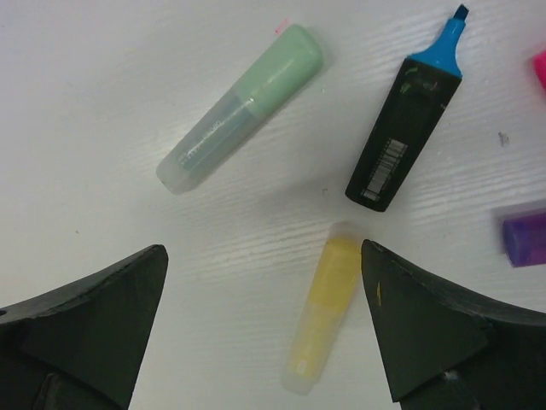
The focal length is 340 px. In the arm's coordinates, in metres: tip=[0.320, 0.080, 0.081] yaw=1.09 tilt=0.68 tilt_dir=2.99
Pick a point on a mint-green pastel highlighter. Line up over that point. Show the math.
Mint-green pastel highlighter: pixel (293, 59)
Going straight down, the gripper lands at: (290, 217)
Offset right in the picture ≈ 0.007 m
Offset up in the picture ≈ 0.085 m
Picture right, in the arm's axes = (cos(yaw), sin(yaw)) = (cos(1.09), sin(1.09)) = (0.462, 0.887)
Picture up, in the arm's axes = (-sin(yaw), cos(yaw)) = (-0.887, 0.462)
Move = offset right * picture right + offset up * picture up = 0.007 * (0.462, 0.887) + 0.085 * (-0.887, 0.462) = (-0.072, 0.045) m
New position = tip + move = (0.320, 0.080) + (-0.072, 0.045) = (0.248, 0.125) m
Distance to move = sqrt((-0.072)^2 + 0.045^2) = 0.085 m
Lined up before the move (within 0.02 m)? 0.085 >= 0.02, so no
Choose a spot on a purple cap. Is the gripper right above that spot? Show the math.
Purple cap: pixel (524, 232)
Going straight down, the gripper lands at: (290, 217)
Offset right in the picture ≈ 0.118 m
Offset up in the picture ≈ 0.002 m
Picture right, in the arm's axes = (cos(yaw), sin(yaw)) = (cos(1.09), sin(1.09)) = (0.462, 0.887)
Picture up, in the arm's axes = (-sin(yaw), cos(yaw)) = (-0.887, 0.462)
Move = offset right * picture right + offset up * picture up = 0.118 * (0.462, 0.887) + 0.002 * (-0.887, 0.462) = (0.053, 0.106) m
New position = tip + move = (0.320, 0.080) + (0.053, 0.106) = (0.373, 0.186) m
Distance to move = sqrt(0.053^2 + 0.106^2) = 0.119 m
Lined up (within 0.02 m)? 0.119 >= 0.02, so no
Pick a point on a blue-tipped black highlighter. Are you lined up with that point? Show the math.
Blue-tipped black highlighter: pixel (429, 77)
Going straight down, the gripper lands at: (290, 217)
Offset right in the picture ≈ 0.069 m
Offset up in the picture ≈ 0.074 m
Picture right, in the arm's axes = (cos(yaw), sin(yaw)) = (cos(1.09), sin(1.09)) = (0.462, 0.887)
Picture up, in the arm's axes = (-sin(yaw), cos(yaw)) = (-0.887, 0.462)
Move = offset right * picture right + offset up * picture up = 0.069 * (0.462, 0.887) + 0.074 * (-0.887, 0.462) = (-0.034, 0.095) m
New position = tip + move = (0.320, 0.080) + (-0.034, 0.095) = (0.286, 0.175) m
Distance to move = sqrt((-0.034)^2 + 0.095^2) = 0.101 m
Lined up (within 0.02 m)? 0.101 >= 0.02, so no
